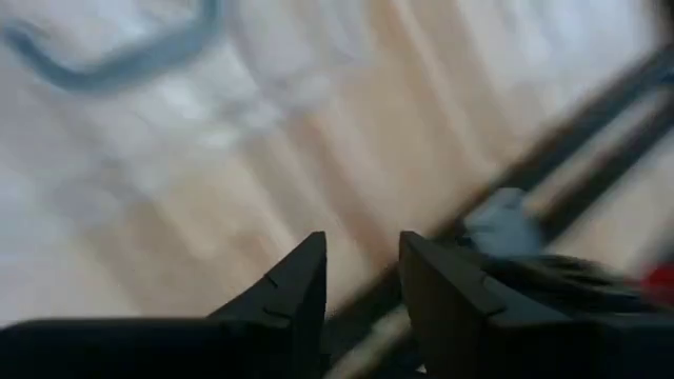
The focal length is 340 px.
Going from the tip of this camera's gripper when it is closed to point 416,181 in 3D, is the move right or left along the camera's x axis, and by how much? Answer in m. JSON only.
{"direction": "right", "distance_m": 0.051}

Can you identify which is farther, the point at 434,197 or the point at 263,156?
the point at 434,197

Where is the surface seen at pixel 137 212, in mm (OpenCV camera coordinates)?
(-114, 12, 196)

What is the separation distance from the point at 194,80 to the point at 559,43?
307 mm

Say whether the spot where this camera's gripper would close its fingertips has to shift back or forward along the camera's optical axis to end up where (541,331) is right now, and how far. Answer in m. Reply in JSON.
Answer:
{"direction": "back", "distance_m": 0.062}

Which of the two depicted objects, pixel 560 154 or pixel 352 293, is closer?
pixel 352 293

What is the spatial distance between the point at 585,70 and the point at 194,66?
0.338 meters

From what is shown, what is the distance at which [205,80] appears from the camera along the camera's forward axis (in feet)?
0.665

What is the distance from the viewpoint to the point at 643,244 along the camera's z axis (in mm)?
367

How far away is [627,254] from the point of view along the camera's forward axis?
1.169ft

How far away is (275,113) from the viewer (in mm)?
219

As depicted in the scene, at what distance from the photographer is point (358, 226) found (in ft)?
0.811

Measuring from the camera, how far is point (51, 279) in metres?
0.184

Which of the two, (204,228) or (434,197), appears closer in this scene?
(204,228)

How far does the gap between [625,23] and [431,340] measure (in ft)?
1.335

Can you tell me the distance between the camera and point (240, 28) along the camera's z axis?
0.207m

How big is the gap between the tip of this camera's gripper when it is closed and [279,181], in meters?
0.126

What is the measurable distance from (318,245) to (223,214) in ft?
0.456

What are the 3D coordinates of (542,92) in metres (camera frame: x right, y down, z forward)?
(0.183, -0.087, 0.300)

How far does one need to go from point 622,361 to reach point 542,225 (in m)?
0.296

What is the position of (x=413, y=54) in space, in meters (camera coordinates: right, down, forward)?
(0.057, -0.100, 0.251)

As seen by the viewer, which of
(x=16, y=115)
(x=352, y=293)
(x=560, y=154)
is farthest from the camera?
(x=560, y=154)

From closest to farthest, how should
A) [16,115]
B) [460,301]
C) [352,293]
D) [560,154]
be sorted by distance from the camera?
[460,301] → [16,115] → [352,293] → [560,154]

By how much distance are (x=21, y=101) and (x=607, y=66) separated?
0.454 meters

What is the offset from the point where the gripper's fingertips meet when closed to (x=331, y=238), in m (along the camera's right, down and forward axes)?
(-0.014, 0.015, 0.131)

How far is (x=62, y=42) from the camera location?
177mm

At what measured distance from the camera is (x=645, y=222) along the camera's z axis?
362 mm
